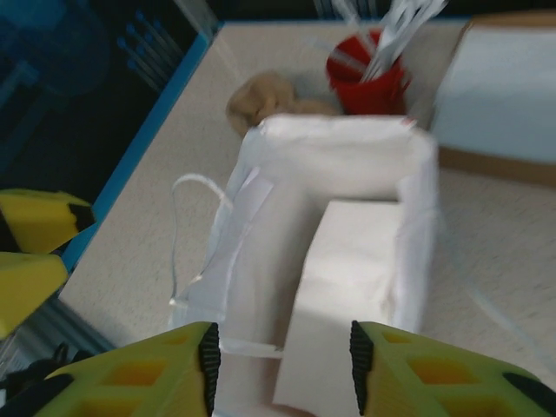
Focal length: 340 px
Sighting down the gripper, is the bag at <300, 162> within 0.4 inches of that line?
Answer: nope
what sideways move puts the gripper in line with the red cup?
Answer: 4.9 inches to the right
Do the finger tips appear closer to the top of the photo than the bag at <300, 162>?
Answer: nope
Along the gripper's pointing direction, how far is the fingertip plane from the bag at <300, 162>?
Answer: 8.6 inches
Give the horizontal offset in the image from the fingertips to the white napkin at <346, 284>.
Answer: 2.3 inches to the right
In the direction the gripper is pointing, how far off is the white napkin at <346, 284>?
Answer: 6.9 inches
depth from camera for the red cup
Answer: 17.3 inches
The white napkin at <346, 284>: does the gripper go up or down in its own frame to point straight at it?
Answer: down
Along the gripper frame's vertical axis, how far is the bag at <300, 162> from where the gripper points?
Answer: 0.8 inches down
